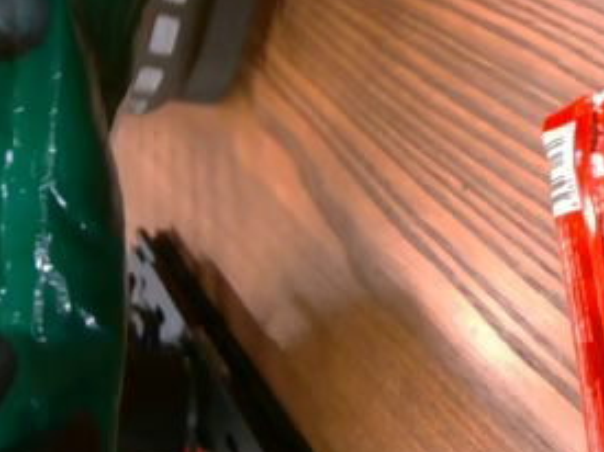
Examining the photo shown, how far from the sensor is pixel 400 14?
1.061ft

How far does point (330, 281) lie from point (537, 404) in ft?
0.436

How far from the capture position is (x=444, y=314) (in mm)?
279

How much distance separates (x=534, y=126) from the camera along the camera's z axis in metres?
0.250

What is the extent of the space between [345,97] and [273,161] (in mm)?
69

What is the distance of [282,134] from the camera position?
399mm

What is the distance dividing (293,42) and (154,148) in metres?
0.185

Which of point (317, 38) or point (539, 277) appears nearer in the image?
point (539, 277)

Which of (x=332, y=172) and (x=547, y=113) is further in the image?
(x=332, y=172)

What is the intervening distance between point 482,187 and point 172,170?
0.296 meters

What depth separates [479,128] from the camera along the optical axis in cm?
27.3

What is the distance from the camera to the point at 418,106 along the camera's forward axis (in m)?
0.306

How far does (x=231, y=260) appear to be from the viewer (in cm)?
43.1

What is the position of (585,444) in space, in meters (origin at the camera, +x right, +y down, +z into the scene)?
(0.091, 0.071, 0.219)

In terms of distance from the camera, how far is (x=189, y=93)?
1.492 feet

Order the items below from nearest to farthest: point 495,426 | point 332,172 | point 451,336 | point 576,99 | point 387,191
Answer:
point 576,99, point 495,426, point 451,336, point 387,191, point 332,172

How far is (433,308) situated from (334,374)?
0.237 ft

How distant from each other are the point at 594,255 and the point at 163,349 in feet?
0.830

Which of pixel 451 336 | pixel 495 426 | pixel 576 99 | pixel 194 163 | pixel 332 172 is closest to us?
pixel 576 99

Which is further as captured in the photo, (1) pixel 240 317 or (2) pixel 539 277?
(1) pixel 240 317

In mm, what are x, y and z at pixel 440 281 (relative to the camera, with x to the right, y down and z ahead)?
(56, 23, 283)

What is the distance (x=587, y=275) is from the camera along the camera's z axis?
21.0cm

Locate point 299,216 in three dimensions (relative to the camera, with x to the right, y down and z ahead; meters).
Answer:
(0.000, -0.005, 0.376)
